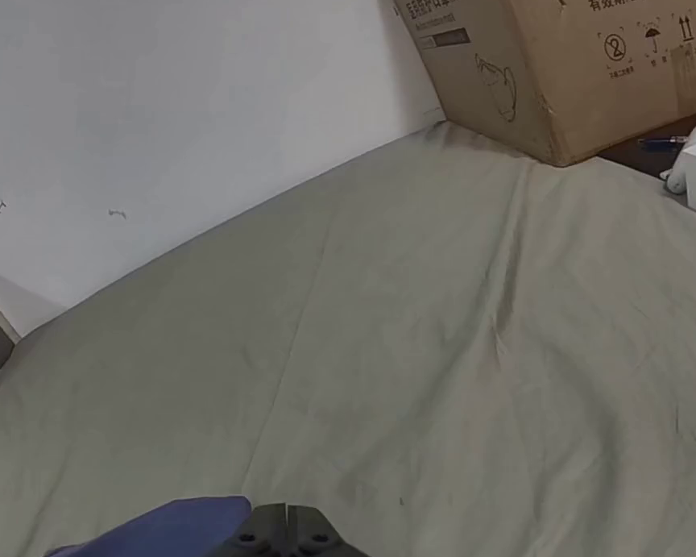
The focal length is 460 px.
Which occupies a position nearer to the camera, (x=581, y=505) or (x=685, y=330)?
(x=581, y=505)

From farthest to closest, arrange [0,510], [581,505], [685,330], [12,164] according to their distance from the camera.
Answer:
1. [12,164]
2. [0,510]
3. [685,330]
4. [581,505]

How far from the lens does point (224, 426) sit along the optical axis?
42.2cm

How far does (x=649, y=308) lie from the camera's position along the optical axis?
0.330 metres

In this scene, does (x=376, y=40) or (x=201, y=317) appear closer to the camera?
(x=201, y=317)

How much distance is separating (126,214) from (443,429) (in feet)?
3.781

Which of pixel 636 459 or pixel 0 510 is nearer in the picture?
pixel 636 459

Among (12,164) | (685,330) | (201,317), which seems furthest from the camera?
(12,164)

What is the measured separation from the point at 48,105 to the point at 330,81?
775 millimetres

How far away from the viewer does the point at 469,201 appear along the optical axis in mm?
647

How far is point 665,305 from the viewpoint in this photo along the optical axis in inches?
12.73

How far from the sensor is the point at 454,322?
42.2 centimetres

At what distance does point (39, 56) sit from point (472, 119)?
1127 mm

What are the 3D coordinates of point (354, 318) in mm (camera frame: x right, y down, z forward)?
(8, 44, 500)

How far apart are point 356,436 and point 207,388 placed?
22.5cm

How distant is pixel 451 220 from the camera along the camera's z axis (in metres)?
0.617

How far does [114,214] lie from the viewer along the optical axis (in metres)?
1.184

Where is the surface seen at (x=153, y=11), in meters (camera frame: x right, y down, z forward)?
(-0.469, -0.698, 0.982)

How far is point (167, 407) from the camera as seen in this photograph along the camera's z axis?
0.494 m

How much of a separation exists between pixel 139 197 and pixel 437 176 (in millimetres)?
829

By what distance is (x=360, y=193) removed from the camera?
2.895ft

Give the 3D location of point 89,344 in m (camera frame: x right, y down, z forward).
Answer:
(-0.528, 0.130, 0.830)

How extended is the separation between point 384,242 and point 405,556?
17.76 inches
